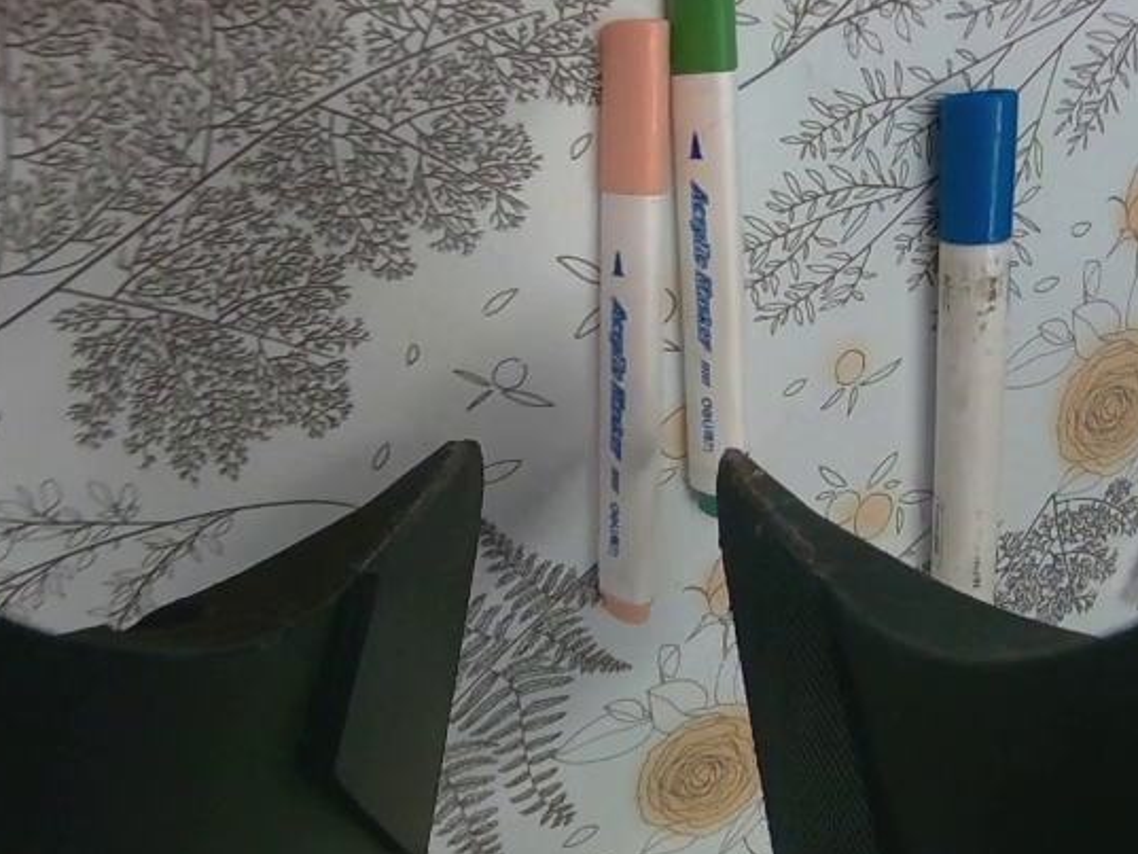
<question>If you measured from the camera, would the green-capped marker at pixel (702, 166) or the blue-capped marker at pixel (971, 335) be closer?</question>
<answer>the green-capped marker</answer>
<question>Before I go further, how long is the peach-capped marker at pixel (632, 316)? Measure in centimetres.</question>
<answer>12 cm</answer>
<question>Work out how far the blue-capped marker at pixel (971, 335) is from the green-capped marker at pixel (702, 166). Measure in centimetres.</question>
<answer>8 cm</answer>
